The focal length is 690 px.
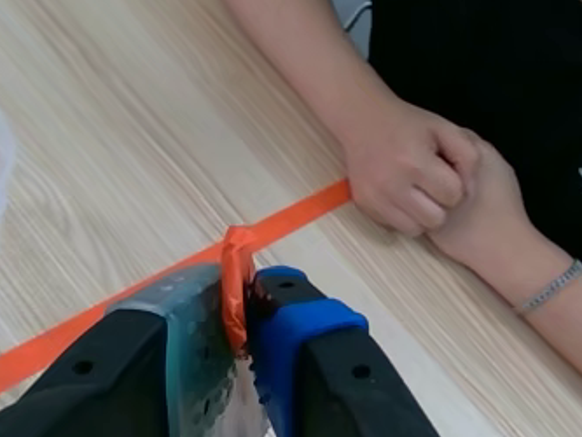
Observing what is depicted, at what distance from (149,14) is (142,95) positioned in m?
0.10

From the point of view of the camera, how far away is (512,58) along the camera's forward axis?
56.0cm

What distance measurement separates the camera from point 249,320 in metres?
0.13

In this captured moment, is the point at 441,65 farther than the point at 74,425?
Yes

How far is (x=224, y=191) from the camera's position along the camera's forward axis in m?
0.52

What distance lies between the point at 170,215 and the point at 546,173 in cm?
32.0

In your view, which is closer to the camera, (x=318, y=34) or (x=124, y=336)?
(x=124, y=336)

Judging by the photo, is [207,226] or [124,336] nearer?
[124,336]

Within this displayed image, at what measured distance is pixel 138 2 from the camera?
608 millimetres

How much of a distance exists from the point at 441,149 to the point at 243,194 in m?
0.15

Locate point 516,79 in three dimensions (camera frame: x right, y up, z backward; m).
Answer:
(0.185, 0.113, -0.566)

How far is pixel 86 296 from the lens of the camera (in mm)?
432

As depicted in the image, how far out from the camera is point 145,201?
49.0cm

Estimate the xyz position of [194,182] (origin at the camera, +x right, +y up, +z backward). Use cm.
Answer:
(-7.1, 2.6, -51.5)

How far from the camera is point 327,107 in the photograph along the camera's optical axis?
1.908 feet

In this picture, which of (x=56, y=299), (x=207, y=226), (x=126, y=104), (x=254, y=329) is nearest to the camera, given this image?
(x=254, y=329)

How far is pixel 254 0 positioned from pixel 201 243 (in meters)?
0.24

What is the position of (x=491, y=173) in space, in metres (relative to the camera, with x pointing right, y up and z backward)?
(0.159, 0.035, -0.544)

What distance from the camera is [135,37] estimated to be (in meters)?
0.58

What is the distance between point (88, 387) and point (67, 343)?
0.35 metres

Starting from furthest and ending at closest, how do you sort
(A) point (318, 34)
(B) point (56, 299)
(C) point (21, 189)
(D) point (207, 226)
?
(A) point (318, 34)
(D) point (207, 226)
(C) point (21, 189)
(B) point (56, 299)

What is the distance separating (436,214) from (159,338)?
441mm

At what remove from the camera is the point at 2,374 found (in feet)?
1.26
